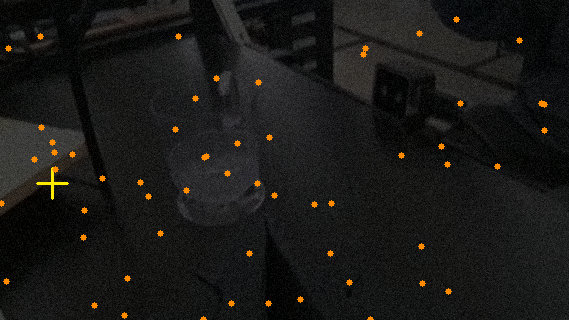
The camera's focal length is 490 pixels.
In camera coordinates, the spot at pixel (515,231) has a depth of 12.9in.
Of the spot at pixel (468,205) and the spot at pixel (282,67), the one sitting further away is the spot at pixel (282,67).
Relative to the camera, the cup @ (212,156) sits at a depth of 12.7in.
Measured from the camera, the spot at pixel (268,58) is 25.0in away.
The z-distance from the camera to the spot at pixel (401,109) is 17.5in.
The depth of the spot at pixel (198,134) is 12.2in.
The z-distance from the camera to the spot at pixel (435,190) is 14.6in.
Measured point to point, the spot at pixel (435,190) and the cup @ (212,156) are 6.5in apart.
